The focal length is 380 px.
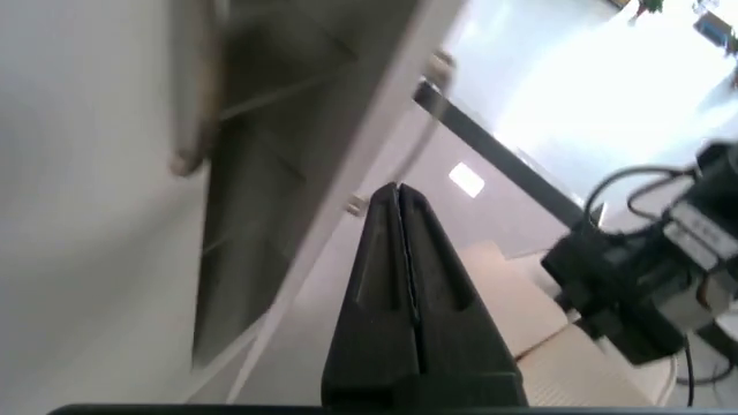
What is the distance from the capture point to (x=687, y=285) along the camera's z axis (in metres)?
0.25

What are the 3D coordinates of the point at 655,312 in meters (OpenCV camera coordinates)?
(0.198, 0.068, 0.257)

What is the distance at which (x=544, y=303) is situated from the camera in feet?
0.82

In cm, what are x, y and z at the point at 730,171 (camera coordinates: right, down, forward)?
(23.0, -2.8, 23.6)

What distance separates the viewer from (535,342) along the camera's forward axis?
0.767 feet

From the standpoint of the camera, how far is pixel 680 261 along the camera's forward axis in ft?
0.82

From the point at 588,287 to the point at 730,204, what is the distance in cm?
9.9

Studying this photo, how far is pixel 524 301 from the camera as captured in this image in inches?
9.88

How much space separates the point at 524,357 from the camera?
228mm

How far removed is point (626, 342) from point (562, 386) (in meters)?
0.09

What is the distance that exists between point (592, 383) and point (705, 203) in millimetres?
143

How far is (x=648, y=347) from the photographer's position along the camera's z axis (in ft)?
0.86

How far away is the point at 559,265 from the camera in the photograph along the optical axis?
299mm

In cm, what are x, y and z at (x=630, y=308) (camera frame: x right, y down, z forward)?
(18.3, 6.5, 26.0)

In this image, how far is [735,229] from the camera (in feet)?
0.78

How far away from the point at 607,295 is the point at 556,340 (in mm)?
64
